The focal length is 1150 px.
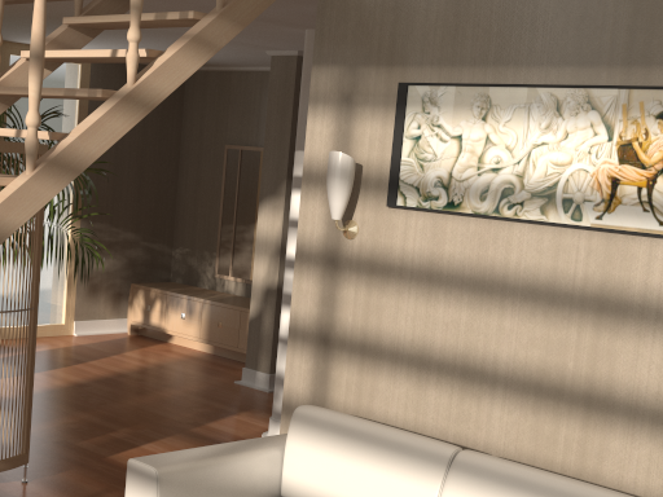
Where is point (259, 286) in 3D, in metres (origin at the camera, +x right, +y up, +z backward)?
(-0.52, -0.28, -8.25)

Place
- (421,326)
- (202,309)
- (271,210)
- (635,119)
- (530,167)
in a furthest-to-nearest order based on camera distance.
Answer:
(202,309)
(271,210)
(421,326)
(530,167)
(635,119)

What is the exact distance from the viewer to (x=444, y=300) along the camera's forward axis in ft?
14.6

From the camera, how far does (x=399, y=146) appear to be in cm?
457

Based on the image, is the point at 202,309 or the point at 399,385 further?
the point at 202,309

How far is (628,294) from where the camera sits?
3974mm

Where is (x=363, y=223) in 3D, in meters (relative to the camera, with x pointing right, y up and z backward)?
(0.13, 0.10, -4.72)

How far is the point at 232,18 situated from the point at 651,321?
193 centimetres

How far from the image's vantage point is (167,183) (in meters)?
10.3

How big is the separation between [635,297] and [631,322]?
0.29 feet

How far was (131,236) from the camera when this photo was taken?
10.1 meters

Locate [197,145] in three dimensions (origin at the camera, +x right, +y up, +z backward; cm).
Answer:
(-120, 92, -1025)

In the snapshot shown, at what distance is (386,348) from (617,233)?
1.07 m

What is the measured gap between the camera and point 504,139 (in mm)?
4273

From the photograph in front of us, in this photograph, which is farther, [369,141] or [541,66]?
[369,141]

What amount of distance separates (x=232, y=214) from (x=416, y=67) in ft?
18.2

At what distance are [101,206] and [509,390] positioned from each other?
6174 millimetres

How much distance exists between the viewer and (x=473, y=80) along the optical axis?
437 centimetres

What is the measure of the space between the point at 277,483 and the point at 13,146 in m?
1.98

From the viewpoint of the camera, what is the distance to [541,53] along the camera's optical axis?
13.7 ft

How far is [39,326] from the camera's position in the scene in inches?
371

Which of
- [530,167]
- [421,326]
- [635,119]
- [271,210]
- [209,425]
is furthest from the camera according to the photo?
[271,210]
